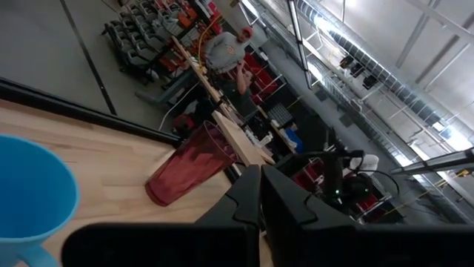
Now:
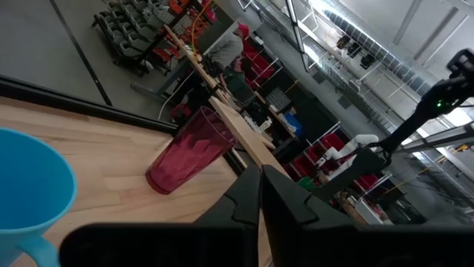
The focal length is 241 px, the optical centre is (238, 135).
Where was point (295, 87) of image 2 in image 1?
[297, 104]
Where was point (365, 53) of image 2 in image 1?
[368, 74]
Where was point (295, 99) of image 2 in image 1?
[297, 115]
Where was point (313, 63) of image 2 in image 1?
[316, 81]
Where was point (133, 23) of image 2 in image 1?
[142, 33]
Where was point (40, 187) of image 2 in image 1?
[42, 195]
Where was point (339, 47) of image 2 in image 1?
[342, 66]
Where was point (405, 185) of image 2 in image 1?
[404, 208]
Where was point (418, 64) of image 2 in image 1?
[419, 87]
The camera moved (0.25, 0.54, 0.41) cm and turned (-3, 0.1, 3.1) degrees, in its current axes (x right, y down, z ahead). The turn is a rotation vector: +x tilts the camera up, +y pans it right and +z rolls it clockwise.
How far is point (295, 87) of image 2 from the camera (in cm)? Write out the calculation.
Match in image 1: (297, 104)
Lens distortion: small
Without the rotation = (297, 104) rotated by (3, -0.1, -3.1) degrees = (295, 88)
Parallax in y = 88 - 87 = 1 px, too small to triangulate
Depth by eye ≈ 474.6 cm
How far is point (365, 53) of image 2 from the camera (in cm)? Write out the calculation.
Match in image 1: (368, 74)
Lens distortion: small
Without the rotation = (368, 74) rotated by (3, -0.1, -3.1) degrees = (366, 53)
Parallax in x = 366 - 365 = 1 px, too small to triangulate
Depth by eye ≈ 404.6 cm
